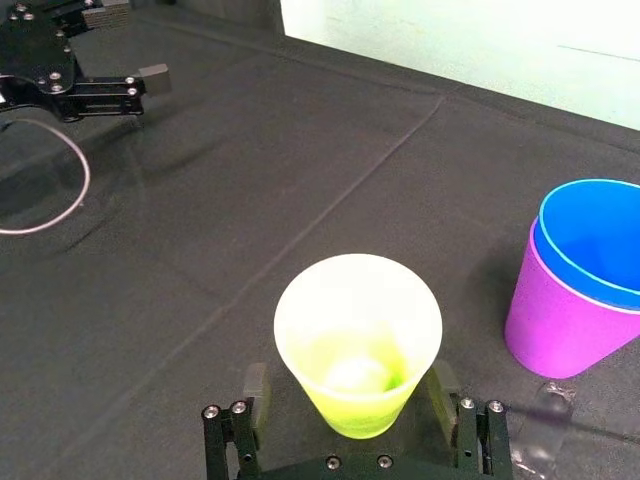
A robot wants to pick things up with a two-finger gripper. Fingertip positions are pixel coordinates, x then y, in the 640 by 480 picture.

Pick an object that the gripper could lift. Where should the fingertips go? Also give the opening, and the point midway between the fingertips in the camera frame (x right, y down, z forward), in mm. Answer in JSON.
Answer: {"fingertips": [[268, 366], [451, 365]], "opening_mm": 85, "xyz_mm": [16, 56, 183]}

